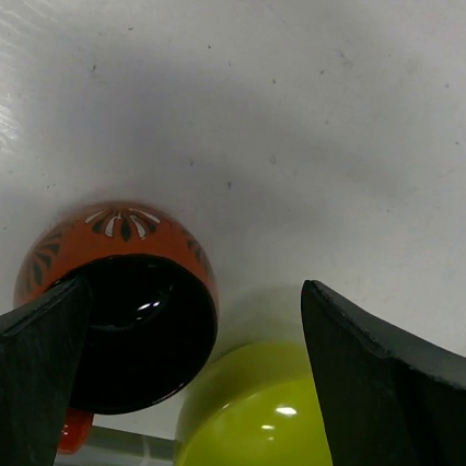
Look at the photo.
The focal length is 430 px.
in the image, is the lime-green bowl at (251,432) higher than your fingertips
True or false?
False
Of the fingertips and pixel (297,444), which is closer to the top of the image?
The fingertips
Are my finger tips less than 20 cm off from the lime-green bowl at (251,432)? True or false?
True
